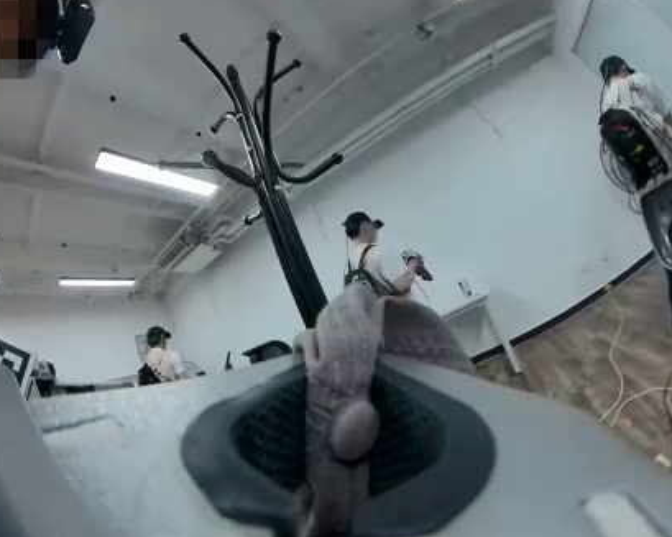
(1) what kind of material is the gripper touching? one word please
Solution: fabric
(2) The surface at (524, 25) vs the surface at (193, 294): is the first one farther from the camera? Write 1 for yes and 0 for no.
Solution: 0
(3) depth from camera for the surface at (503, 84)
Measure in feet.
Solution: 6.9 ft
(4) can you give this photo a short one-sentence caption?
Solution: a tilted view of a white-walled room with a black coat rack and people in dark caps working in the background.
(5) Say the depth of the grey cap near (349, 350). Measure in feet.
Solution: 0.3 ft
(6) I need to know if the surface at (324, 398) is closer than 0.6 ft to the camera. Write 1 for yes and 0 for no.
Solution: 1
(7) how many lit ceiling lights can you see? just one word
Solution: two
